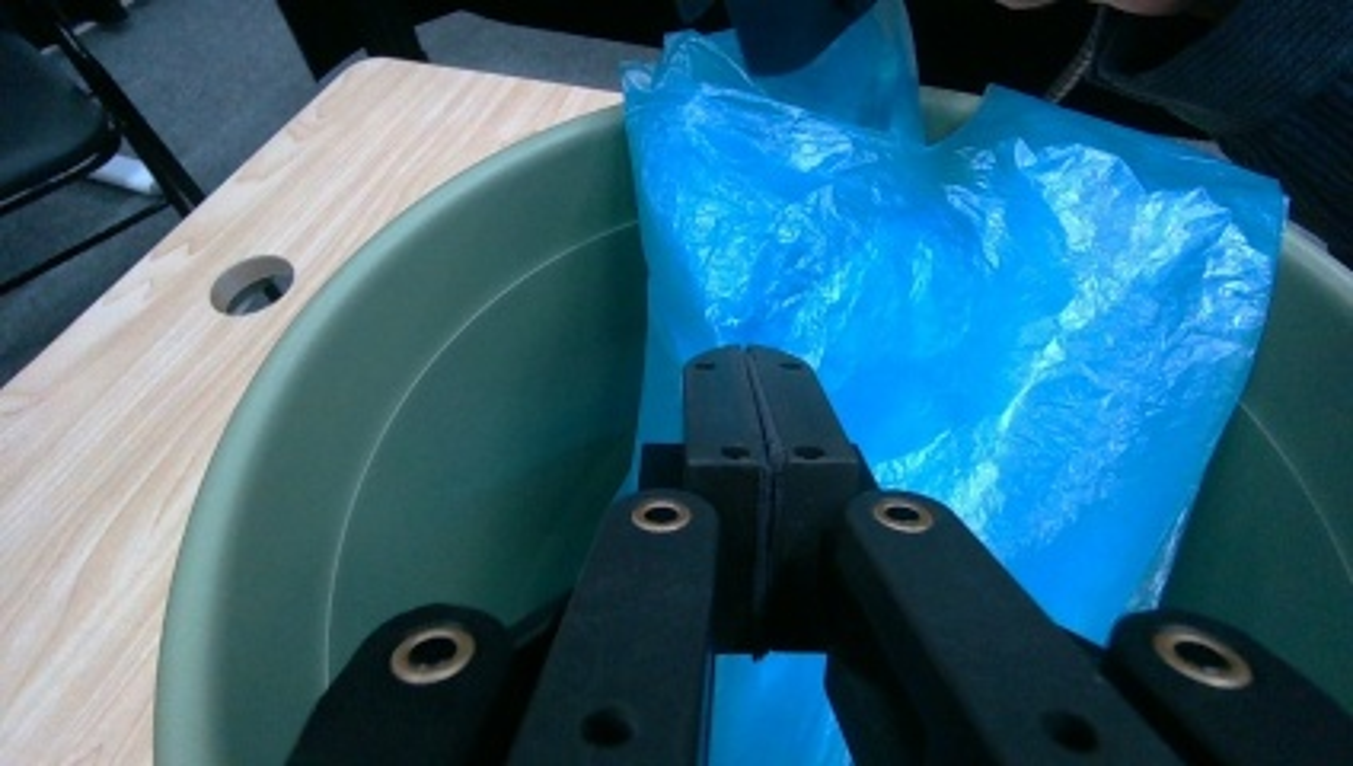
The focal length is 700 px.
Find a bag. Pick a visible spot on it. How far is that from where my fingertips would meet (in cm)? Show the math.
Where the fingertips would meet: pixel (735, 429), depth ≈ 11.4 cm
Bag: pixel (958, 320), depth ≈ 14.5 cm
Ahead = object depth - fingertip depth = 14.5 - 11.4 = 3.1 cm
Right of the fingertips ≈ 5.0 cm
Down from the fingertips ≈ -2.1 cm
Distance = sqrt(ahead^2 + right^2 + down^2) = sqrt(3.1^2 + 5.0^2 + (-2.1)^2) = 6.2 cm
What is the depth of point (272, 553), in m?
0.121
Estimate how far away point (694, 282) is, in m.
0.149
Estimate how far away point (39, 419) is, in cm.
37.0
